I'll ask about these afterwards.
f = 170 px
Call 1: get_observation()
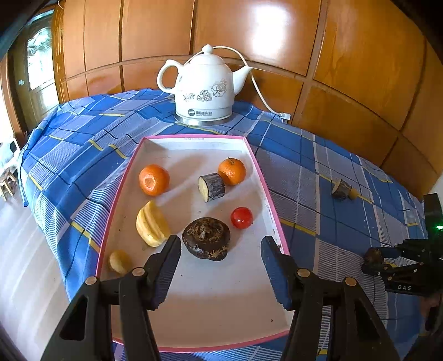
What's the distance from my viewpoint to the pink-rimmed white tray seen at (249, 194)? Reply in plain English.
I'd say 24.1 centimetres.
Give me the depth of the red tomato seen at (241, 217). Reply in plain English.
18.8 centimetres or so.
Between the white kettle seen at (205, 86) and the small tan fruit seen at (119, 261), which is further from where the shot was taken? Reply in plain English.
the white kettle
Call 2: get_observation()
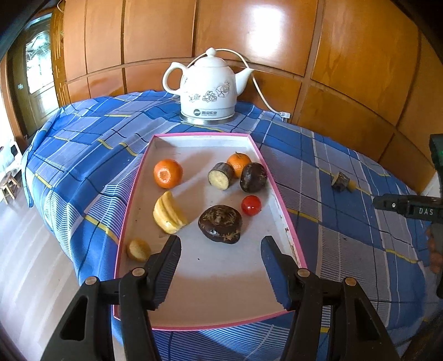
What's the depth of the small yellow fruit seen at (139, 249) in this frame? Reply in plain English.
It's roughly 15.2 centimetres from the lens.
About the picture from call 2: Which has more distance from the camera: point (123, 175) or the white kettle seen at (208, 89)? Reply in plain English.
Probably the white kettle seen at (208, 89).
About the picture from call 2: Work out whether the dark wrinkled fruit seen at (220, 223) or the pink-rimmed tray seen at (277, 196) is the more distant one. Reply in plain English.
The pink-rimmed tray sits farther back.
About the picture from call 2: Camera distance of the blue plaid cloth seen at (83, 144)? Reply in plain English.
Depth: 32.8 centimetres.
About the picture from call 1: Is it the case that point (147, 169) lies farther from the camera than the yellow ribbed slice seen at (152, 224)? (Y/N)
Y
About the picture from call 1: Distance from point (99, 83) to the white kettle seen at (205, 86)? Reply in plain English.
I'd say 78.4 centimetres.
